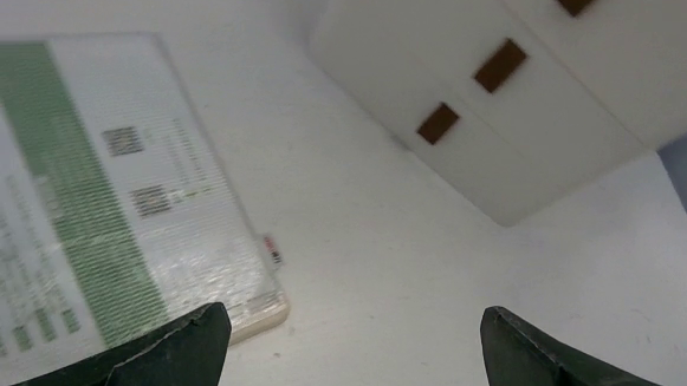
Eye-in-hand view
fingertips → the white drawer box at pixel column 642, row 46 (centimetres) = 27.9
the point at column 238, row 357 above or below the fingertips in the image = below
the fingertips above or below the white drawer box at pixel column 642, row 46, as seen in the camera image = below
